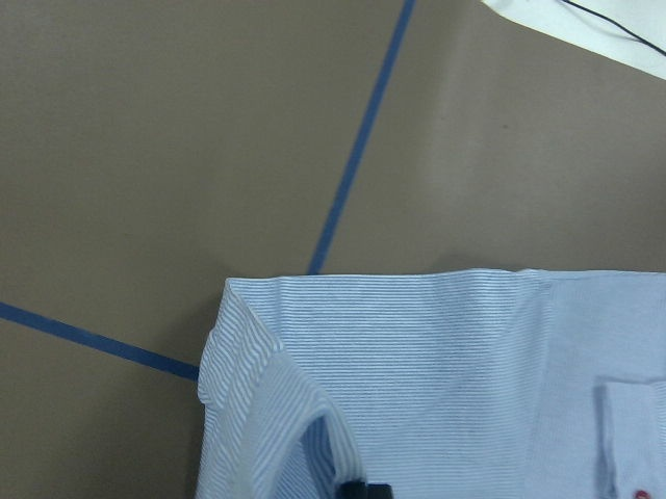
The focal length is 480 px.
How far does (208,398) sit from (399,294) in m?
0.161

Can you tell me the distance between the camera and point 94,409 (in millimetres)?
317

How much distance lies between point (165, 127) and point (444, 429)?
12.26 inches

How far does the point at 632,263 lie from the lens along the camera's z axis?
0.408 metres

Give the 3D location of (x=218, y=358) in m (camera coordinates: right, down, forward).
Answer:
(-0.064, 0.059, 0.270)

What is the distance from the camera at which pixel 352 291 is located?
364mm

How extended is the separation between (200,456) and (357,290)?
156mm

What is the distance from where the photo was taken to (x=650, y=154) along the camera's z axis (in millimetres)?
441

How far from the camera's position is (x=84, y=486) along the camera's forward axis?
30.7 centimetres

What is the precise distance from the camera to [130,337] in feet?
1.095

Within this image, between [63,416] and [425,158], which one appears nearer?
[63,416]

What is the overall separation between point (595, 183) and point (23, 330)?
0.463 meters

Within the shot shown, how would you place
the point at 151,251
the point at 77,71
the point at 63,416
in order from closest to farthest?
1. the point at 63,416
2. the point at 151,251
3. the point at 77,71

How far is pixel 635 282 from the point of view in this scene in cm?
40.2

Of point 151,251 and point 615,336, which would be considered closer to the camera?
point 151,251

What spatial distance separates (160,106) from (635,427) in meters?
0.446

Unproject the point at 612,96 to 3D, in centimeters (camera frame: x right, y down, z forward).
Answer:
(26.2, -14.7, 45.3)

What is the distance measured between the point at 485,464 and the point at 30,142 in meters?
0.409

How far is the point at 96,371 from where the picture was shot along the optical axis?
1.061ft

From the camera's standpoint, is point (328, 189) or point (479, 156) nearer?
point (328, 189)

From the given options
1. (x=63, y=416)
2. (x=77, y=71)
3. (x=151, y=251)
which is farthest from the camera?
(x=77, y=71)

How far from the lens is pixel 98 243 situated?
34.8cm

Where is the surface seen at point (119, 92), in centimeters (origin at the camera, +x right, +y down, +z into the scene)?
(-17.0, -12.7, 38.3)
